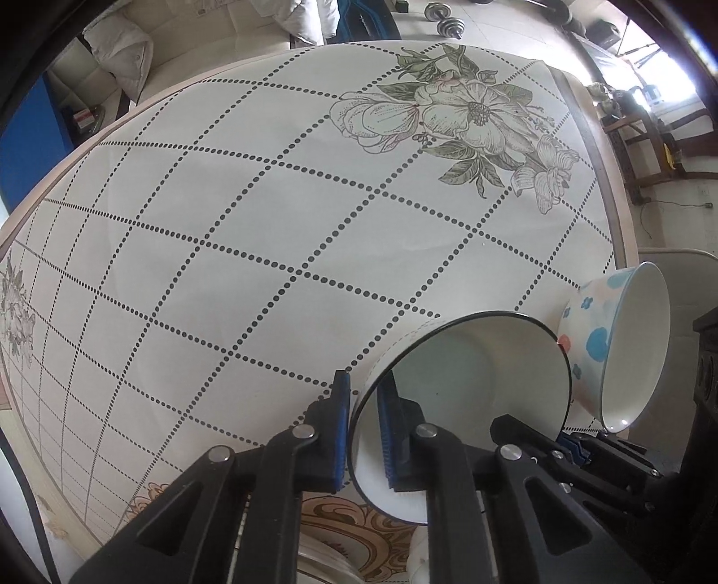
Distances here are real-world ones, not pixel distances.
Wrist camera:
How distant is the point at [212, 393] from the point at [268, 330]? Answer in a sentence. The distance from the point at [268, 330] to the point at [212, 393] is 5.9 centimetres.
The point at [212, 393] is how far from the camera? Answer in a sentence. From the viewpoint of this photo, the point at [212, 393] is 15.0 centimetres away.
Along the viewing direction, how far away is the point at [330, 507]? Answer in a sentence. The estimated depth of the point at [330, 507] from the camera is 16.5 centimetres.
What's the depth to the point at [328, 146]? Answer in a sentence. The camera sees the point at [328, 146] at a depth of 14.1 centimetres.
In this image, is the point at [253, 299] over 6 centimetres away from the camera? yep
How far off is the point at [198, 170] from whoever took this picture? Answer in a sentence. Along the camera's viewing axis, the point at [198, 170] is 13.5 centimetres out.
